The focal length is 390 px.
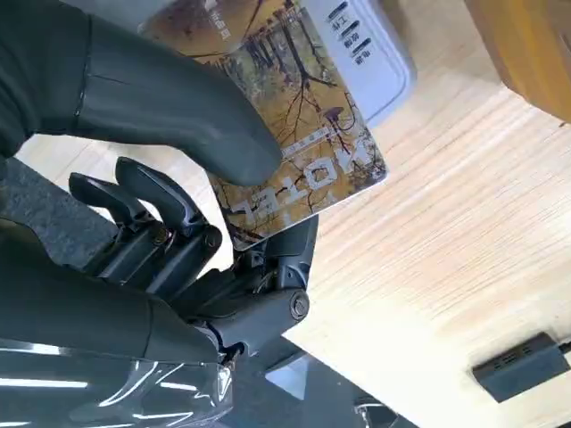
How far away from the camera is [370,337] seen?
29.9 centimetres

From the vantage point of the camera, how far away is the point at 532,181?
0.750 feet

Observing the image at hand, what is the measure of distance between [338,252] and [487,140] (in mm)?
104

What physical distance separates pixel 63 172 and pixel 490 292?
292mm

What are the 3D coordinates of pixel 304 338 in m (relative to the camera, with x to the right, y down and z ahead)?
(0.014, 0.094, 0.290)

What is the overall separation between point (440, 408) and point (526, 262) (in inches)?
7.77

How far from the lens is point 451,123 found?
200mm

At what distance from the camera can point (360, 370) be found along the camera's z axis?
0.328 m

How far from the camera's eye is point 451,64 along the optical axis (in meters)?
0.183

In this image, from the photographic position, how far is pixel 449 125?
20.0 centimetres

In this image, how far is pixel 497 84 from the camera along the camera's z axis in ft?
0.627

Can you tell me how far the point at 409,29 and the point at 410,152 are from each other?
6.1 cm

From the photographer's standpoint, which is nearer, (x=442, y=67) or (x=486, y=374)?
(x=442, y=67)

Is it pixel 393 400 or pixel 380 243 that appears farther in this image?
pixel 393 400

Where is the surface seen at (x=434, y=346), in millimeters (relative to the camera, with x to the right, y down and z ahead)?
(123, 109, 319)

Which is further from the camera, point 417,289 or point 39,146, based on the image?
point 417,289

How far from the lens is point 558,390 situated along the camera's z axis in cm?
38.6
